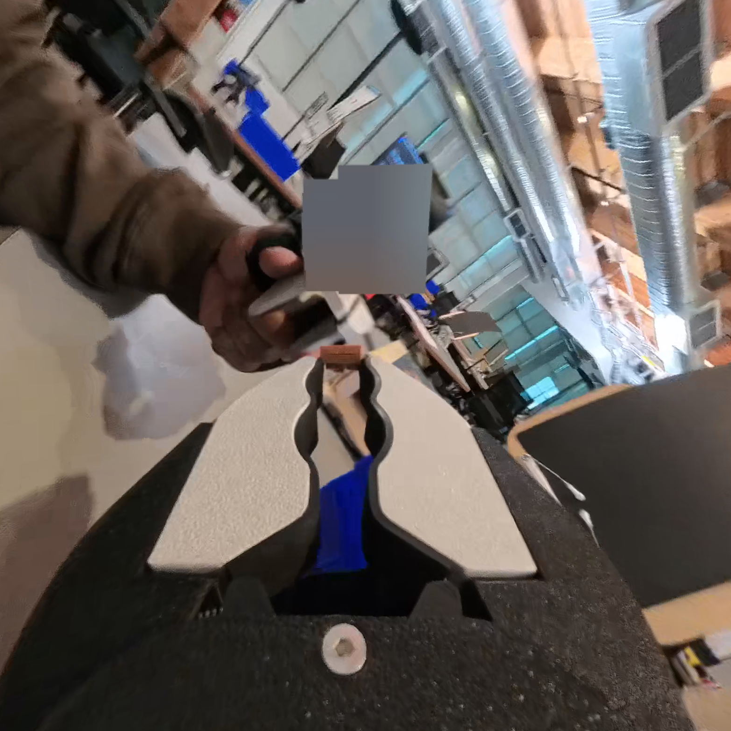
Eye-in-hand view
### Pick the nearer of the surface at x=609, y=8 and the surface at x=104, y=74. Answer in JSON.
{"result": "surface at x=104, y=74"}

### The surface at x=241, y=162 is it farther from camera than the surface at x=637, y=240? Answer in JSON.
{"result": false}

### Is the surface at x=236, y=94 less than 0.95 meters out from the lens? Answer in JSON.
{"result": false}

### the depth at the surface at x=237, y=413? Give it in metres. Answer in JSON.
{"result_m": 0.10}

